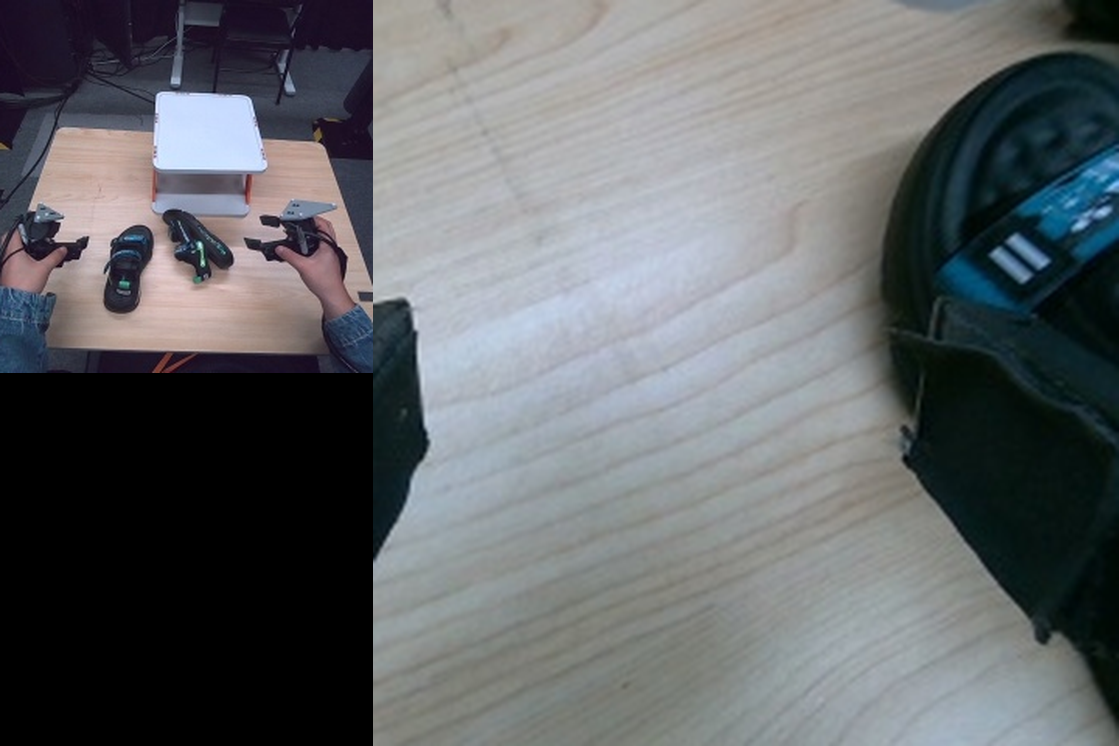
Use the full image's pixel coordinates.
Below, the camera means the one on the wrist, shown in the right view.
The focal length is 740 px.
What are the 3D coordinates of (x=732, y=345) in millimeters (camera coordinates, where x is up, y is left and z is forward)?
(7, 4, 190)

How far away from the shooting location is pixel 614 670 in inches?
6.06

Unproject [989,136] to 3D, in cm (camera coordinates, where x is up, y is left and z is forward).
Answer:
(5.7, -5.7, 18.7)

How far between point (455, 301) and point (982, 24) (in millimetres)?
194

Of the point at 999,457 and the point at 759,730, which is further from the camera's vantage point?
the point at 759,730

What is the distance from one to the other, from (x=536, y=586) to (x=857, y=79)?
17.8 centimetres

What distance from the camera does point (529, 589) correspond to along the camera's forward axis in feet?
0.51

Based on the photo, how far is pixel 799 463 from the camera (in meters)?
0.18

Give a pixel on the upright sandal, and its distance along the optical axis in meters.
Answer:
(1094,244), 0.153 meters

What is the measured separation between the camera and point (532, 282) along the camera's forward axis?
0.19m

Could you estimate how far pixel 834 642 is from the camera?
165 mm

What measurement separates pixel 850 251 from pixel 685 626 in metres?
0.11

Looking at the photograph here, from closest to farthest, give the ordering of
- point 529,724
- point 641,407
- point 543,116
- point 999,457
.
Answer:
1. point 999,457
2. point 529,724
3. point 641,407
4. point 543,116

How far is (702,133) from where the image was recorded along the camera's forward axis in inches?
8.53

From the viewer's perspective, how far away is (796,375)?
190 mm

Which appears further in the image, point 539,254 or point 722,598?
point 539,254

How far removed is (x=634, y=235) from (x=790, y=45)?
0.290 feet

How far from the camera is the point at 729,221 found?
0.21m
